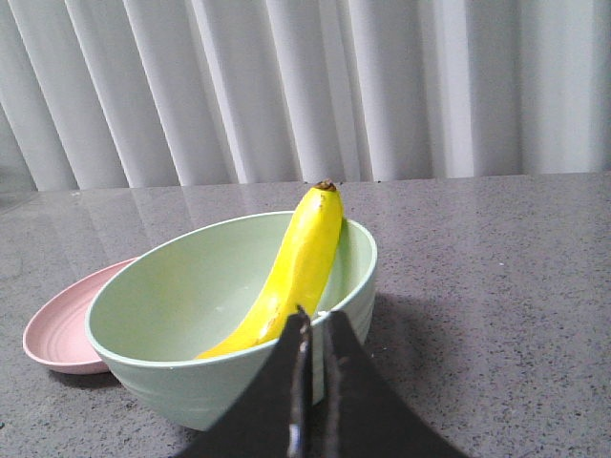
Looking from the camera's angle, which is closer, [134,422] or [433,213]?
[134,422]

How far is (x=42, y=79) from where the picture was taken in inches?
38.43

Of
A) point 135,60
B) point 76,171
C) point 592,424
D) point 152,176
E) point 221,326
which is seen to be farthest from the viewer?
point 76,171

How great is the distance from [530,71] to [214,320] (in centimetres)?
51.7

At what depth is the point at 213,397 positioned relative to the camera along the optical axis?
247 millimetres

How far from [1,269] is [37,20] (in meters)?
0.509

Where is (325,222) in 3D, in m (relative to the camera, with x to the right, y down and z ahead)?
(0.012, 0.003, 0.350)

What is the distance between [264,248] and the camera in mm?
413

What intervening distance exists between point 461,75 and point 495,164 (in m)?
0.138

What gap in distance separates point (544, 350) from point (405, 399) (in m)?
0.107

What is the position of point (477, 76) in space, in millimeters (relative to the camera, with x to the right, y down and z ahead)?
(227, -192, 635)

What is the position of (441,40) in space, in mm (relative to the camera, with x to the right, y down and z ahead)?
(182, -246, 647)

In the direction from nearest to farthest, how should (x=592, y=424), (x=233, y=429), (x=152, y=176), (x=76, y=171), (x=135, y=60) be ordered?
1. (x=233, y=429)
2. (x=592, y=424)
3. (x=135, y=60)
4. (x=152, y=176)
5. (x=76, y=171)

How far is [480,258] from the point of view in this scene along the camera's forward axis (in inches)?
18.40

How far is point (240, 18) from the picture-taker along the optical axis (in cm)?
75.6

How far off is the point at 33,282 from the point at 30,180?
2.113 feet

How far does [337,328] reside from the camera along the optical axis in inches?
4.02

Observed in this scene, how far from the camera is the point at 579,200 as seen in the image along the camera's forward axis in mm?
544

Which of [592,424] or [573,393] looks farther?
[573,393]

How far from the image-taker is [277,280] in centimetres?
35.2

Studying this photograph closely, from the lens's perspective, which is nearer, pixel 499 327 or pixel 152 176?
pixel 499 327

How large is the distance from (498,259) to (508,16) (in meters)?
0.341

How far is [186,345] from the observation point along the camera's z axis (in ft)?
1.237
